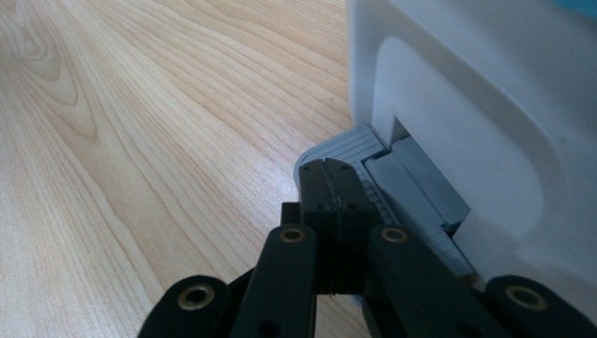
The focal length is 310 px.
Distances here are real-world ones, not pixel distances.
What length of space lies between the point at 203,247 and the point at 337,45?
0.143m

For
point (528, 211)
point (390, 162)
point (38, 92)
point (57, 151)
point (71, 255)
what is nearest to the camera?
point (528, 211)

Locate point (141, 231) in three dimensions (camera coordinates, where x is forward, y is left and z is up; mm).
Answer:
(131, 67, -27)

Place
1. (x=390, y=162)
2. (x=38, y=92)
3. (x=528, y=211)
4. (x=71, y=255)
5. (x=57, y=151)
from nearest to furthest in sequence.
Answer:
1. (x=528, y=211)
2. (x=390, y=162)
3. (x=71, y=255)
4. (x=57, y=151)
5. (x=38, y=92)

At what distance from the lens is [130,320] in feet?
0.362

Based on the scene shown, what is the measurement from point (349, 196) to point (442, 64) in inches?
1.49

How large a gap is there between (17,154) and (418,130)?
207 millimetres

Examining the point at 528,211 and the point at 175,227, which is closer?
the point at 528,211

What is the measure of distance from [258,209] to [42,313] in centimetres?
9.0

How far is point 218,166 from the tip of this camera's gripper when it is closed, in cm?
5.8

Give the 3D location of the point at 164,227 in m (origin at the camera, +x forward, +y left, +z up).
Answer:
(0.131, 0.057, -0.025)

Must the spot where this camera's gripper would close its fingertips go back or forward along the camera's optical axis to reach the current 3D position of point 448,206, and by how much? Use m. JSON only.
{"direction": "back", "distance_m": 0.025}

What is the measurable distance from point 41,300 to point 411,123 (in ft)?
0.493

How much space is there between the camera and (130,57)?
21.3 cm

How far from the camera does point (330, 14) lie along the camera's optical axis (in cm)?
21.5

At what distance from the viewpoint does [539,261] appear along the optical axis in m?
0.058

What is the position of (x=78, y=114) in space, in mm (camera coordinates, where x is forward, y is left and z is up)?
(182, 132, 32)

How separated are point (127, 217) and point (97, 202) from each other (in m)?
0.020

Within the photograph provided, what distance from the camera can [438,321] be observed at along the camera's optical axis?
0.047m

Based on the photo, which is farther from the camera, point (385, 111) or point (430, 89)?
point (385, 111)

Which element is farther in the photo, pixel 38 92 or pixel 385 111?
pixel 38 92

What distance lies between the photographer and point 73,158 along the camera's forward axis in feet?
0.530

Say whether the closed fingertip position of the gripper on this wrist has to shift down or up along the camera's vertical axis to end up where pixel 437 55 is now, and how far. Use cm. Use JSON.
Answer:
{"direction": "up", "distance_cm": 3.2}

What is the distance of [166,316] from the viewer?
0.051 meters

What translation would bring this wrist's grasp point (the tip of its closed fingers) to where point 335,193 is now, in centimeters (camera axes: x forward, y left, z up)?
(-3.1, -0.1, 0.0)

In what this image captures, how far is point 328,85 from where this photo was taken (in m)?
0.171

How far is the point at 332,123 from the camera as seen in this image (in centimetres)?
15.4
